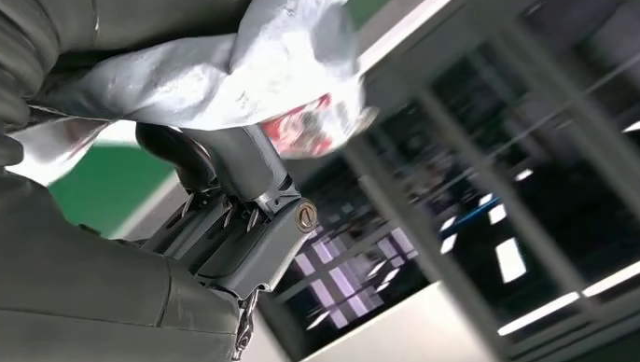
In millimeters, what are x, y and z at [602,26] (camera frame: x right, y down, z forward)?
(1498, -823, 2203)

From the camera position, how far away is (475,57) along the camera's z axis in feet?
8.069

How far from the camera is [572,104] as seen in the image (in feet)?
7.396

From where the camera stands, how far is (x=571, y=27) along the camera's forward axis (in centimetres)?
226.4

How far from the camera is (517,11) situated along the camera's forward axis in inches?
93.05

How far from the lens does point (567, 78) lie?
88.76 inches

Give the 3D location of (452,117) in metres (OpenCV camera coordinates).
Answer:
(0.811, -0.396, 2.527)

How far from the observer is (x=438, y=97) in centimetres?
256.1

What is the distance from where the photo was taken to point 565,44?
2286mm

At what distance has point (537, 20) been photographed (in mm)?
2329

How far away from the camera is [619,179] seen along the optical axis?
7.210 ft
